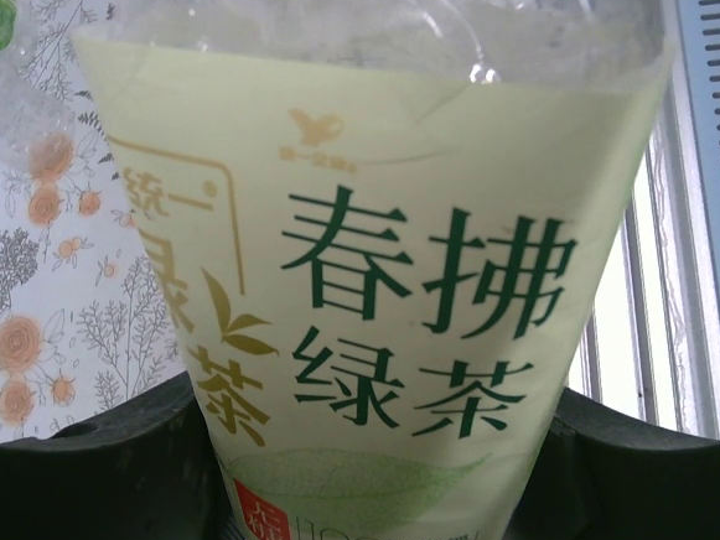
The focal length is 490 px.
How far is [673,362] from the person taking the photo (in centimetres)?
28.0

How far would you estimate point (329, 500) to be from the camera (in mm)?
71

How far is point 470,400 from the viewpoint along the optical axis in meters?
0.060

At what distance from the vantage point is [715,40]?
31.4 cm

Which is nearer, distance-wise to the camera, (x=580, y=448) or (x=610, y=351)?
(x=580, y=448)

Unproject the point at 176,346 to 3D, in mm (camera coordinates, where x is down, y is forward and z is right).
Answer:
(53, 334, -127)

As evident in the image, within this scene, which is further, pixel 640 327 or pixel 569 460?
pixel 640 327

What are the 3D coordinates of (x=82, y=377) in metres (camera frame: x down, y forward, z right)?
(0.076, 0.341, -0.197)

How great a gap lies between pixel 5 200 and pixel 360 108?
0.443 m

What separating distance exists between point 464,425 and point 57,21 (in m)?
0.497

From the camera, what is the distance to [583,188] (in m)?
0.047

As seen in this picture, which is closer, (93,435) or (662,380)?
(93,435)

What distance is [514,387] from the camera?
0.061 meters

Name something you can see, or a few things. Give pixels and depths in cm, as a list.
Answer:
- pale green label [368, 316]: 5.4 cm

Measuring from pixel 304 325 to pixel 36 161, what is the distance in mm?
424

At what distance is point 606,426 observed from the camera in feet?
0.242

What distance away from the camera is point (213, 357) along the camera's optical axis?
0.213ft

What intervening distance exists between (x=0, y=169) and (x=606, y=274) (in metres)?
0.460
